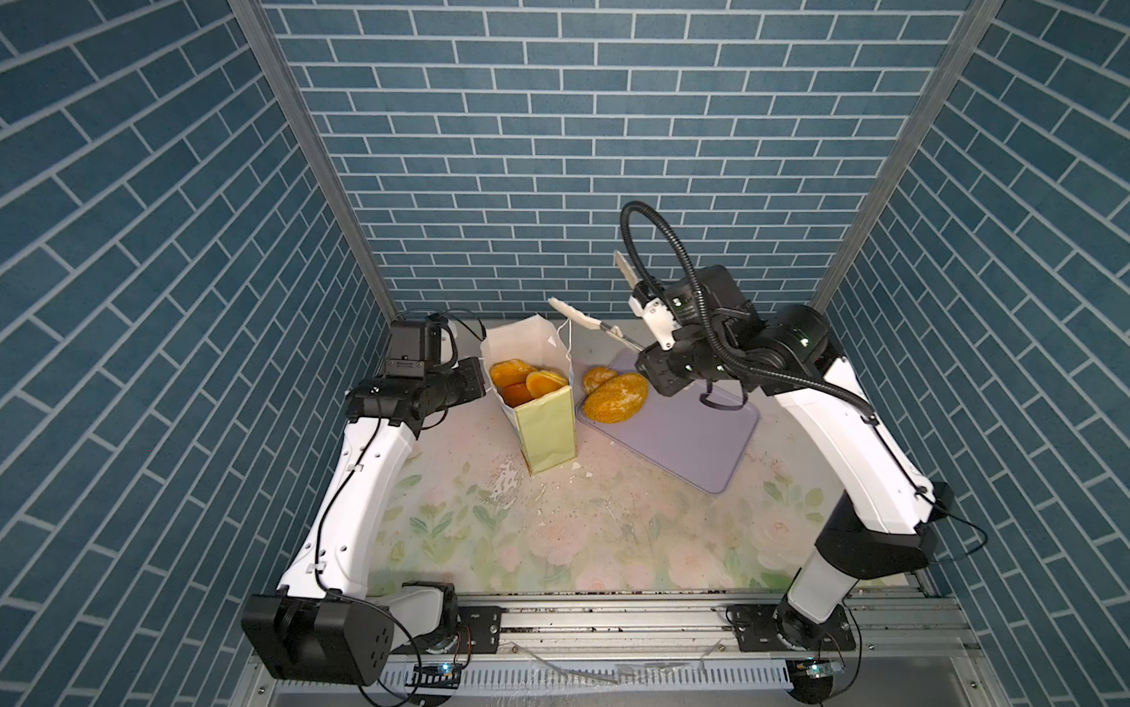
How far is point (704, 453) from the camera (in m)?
0.973
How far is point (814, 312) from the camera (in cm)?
42.5
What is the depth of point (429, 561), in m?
0.837
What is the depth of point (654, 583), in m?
0.807
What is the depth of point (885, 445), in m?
0.412
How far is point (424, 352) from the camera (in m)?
0.576
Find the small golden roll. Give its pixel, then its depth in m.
(593, 379), 1.044 m
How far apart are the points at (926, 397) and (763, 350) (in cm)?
66.8
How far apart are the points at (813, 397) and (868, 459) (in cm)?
8.3
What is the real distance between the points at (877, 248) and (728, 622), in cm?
87.0
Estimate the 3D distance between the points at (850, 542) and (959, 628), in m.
0.572
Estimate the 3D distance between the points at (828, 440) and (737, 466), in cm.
55.2
